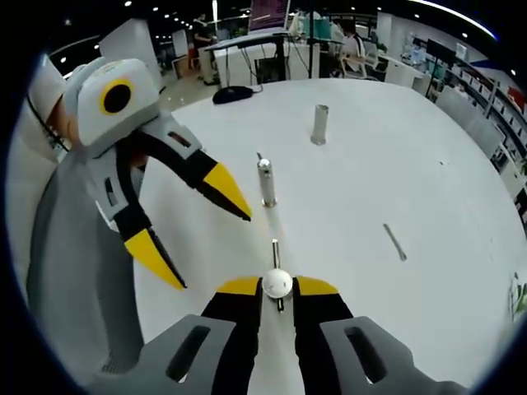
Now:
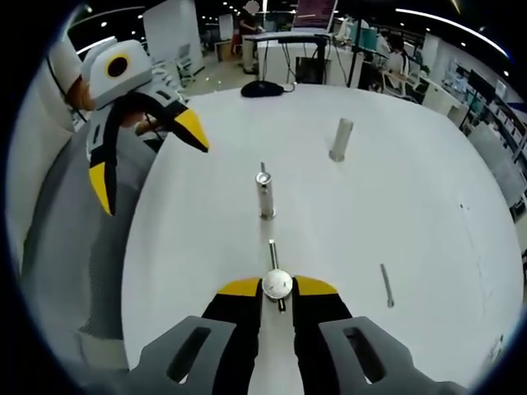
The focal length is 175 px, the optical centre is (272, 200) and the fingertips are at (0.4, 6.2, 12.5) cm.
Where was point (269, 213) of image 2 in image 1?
[271, 200]
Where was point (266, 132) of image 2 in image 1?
[247, 132]
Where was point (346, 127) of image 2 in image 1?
[322, 112]
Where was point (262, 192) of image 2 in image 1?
[265, 177]
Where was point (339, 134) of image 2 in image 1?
[317, 120]
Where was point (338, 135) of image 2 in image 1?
[316, 121]
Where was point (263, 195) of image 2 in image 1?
[267, 180]
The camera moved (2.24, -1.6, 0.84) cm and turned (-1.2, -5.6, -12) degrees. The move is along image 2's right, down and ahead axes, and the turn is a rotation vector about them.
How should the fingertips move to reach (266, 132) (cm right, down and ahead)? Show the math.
Same point in image 1: (247, 132)
Lens distortion: small
Corrected for the turn = (247, 132) rotated by (1.2, 5.6, 12) degrees = (279, 126)
Parallax in x = 279 - 266 = 13 px
Pixels from centre = 279 - 272 = 7 px
Depth = (focal length × move right - pixels from centre × move ahead) / parallax = (175 × 2.24 - 7 × 0.84) / 13 = (392 - 5.88) / 13 = 386.12 / 13 = 29.7 cm
Right of the camera ≈ -1.1 cm
Down from the camera ≈ -12.2 cm
From the fingertips = (right, down, depth) - fingertips = (-1.1, -12.2, 29.7) - (0.4, 6.2, 12.5) = (-1.5, -18.4, 17.2) cm
Between the fingers? no
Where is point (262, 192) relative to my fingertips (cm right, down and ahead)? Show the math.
Same point in image 1: (265, 177)
Lens distortion: small
Corrected for the turn = (265, 177) rotated by (1.2, 5.6, 12) degrees = (287, 174)
Parallax in x = 287 - 262 = 25 px
Pixels from centre = 287 - 272 = 15 px
Depth = (focal length × move right - pixels from centre × move ahead) / parallax = (175 × 2.24 - 15 × 0.84) / 25 = (392 - 12.6) / 25 = 379.4 / 25 = 15.2 cm
Right of the camera = (x - centre x) × depth / focal length = (262 - 272) × 15.2 / 175 = -0.9 cm
Down from the camera = (y - centre y) × depth / focal length = (192 - 200) × 15.2 / 175 = -0.7 cm
From the fingertips = (right, down, depth) - fingertips = (-0.9, -0.7, 15.2) - (0.4, 6.2, 12.5) = (-1.3, -6.9, 2.7) cm
Between the fingers? no
